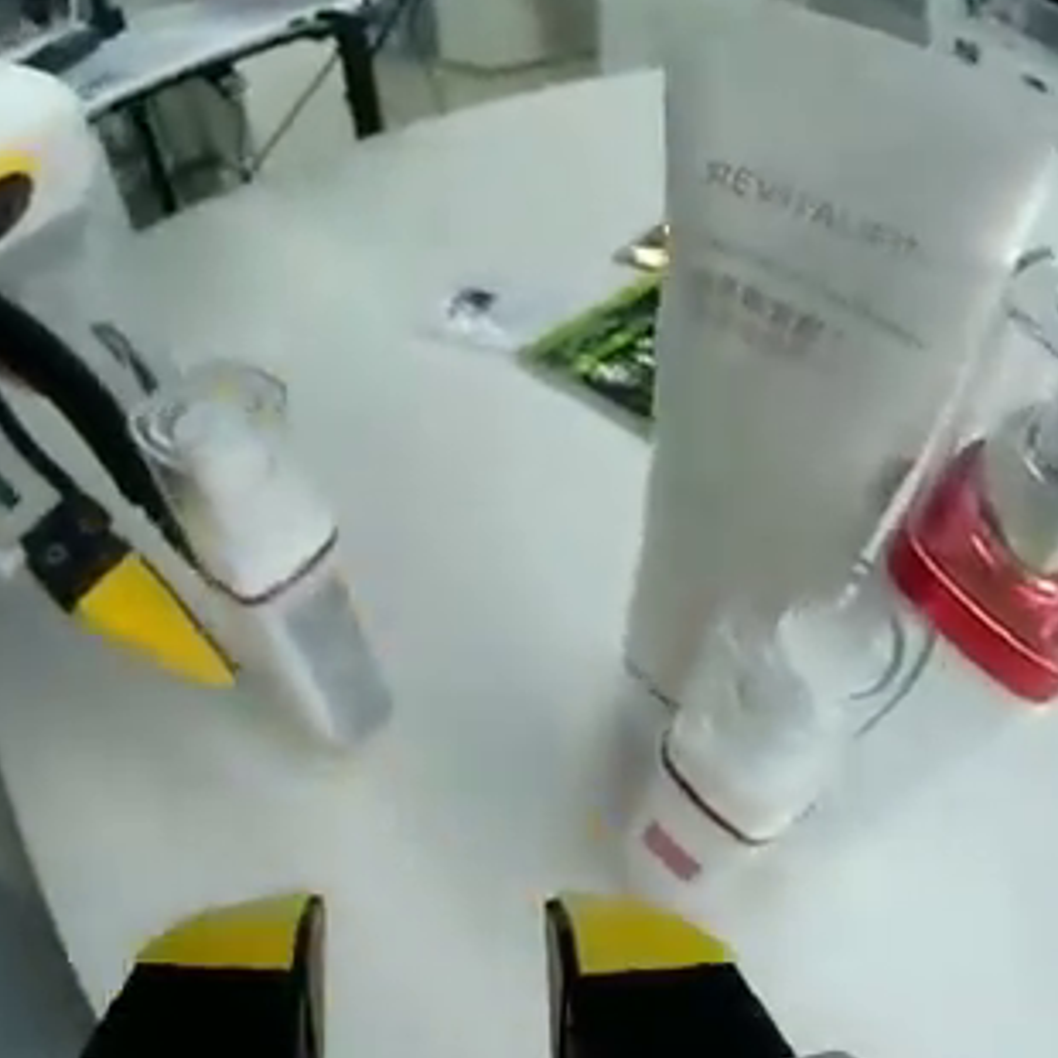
How wide is the bottle at x=257, y=527 where the fingers would close on it? A rough figure will do.
29 millimetres.
Checking: how far is the bottle at x=257, y=527 from my camera right now? A rough figure will do.
144 millimetres.
